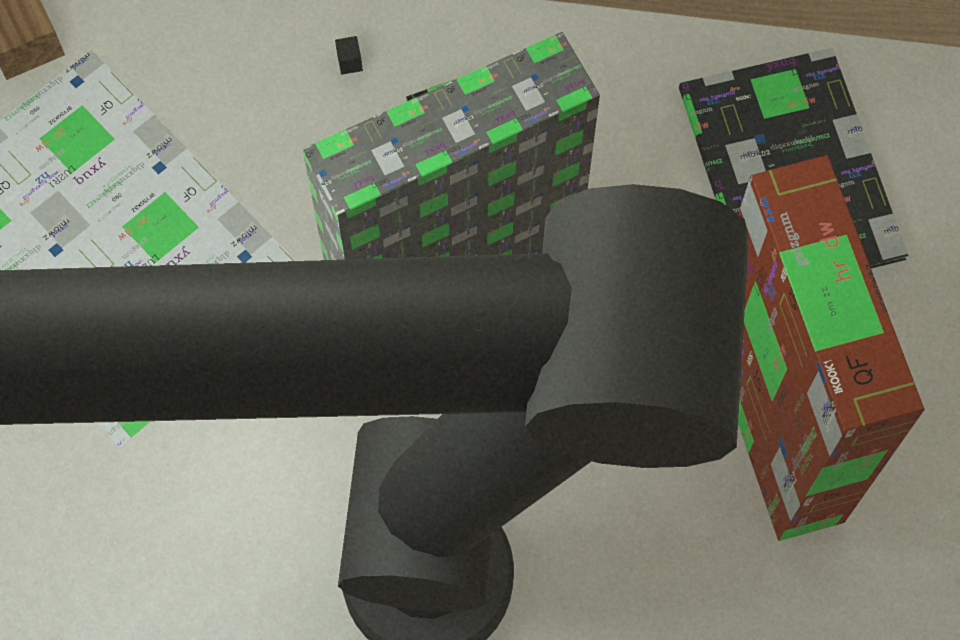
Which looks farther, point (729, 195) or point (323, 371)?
point (729, 195)

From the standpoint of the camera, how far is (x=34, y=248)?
1.601 meters

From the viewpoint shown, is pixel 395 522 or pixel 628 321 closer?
pixel 628 321

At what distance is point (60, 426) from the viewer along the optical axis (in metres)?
1.546

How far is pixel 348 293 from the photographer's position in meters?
0.923

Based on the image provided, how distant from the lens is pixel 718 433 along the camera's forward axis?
906mm

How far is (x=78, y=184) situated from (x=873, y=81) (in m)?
0.687

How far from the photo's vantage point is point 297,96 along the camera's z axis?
1652 mm

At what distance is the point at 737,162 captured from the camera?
162.0 centimetres

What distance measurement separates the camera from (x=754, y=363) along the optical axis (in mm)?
1437

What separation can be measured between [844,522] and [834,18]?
1143 mm

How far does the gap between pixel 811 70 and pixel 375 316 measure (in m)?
0.834

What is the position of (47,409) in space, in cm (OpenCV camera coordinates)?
(-21.3, 4.4, 94.4)

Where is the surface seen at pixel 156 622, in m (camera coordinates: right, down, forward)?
(-0.251, 0.235, 1.490)

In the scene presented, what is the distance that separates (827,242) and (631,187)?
0.404m

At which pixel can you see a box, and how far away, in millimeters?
(815,353), 1262 millimeters

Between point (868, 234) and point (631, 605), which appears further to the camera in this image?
point (868, 234)

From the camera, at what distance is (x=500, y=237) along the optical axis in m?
1.466
